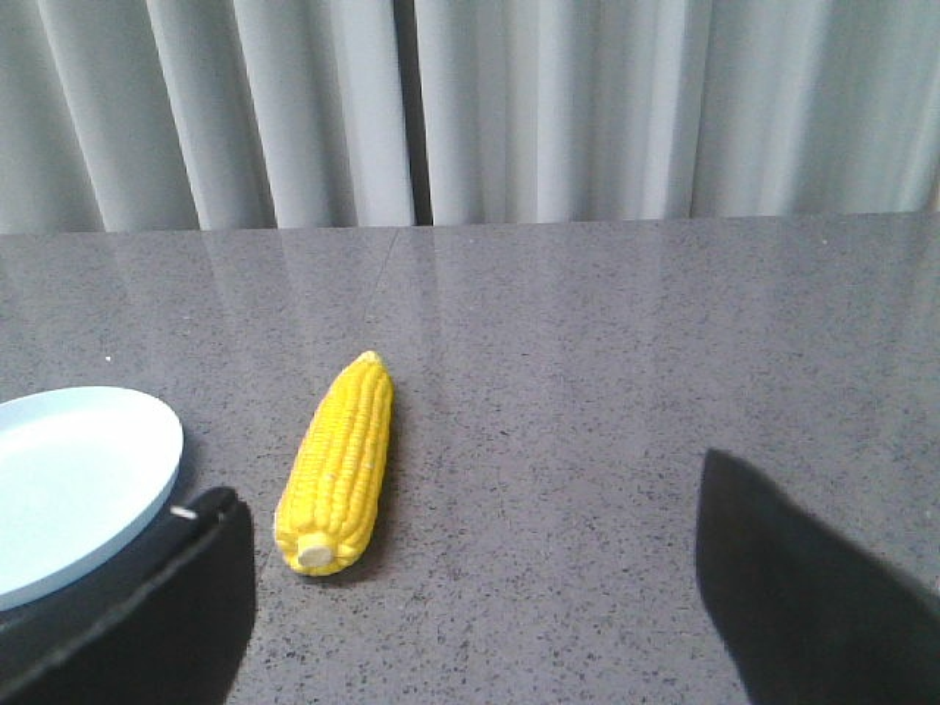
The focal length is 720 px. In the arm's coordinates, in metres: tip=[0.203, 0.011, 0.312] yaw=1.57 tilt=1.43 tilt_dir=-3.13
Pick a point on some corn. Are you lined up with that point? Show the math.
Corn: at (340, 463)
Spot straight below the gripper: below the image
Gap right in the image ≈ -0.085 m
Gap up in the image ≈ 0.215 m
Image right, in the arm's axes = (cos(yaw), sin(yaw)) = (cos(1.57), sin(1.57)) = (0.001, 1.000)
Image up, in the arm's axes = (-sin(yaw), cos(yaw)) = (-1.000, 0.001)
Move = gap right × image right + gap up × image up = -0.085 × (0.001, 1.000) + 0.215 × (-1.000, 0.001) = (-0.215, -0.085) m
Target = tip + move = (0.203, 0.011) + (-0.215, -0.085) = (-0.012, -0.074) m
Length of the move = √((-0.215)² + (-0.085)²) = 0.231 m
Lined up (within 0.02 m)? 0.231 ≥ 0.02, so no
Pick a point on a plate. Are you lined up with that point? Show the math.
Plate: at (81, 476)
Spot straight below the gripper: below the image
Gap right in the image ≈ -0.258 m
Gap up in the image ≈ 0.262 m
Image right, in the arm's axes = (cos(yaw), sin(yaw)) = (cos(1.57), sin(1.57)) = (0.001, 1.000)
Image up, in the arm's axes = (-sin(yaw), cos(yaw)) = (-1.000, 0.001)
Move = gap right × image right + gap up × image up = -0.258 × (0.001, 1.000) + 0.262 × (-1.000, 0.001) = (-0.262, -0.258) m
Target = tip + move = (0.203, 0.011) + (-0.262, -0.258) = (-0.059, -0.247) m
Length of the move = √((-0.262)² + (-0.258)²) = 0.368 m
Lined up (within 0.02 m)? 0.368 ≥ 0.02, so no
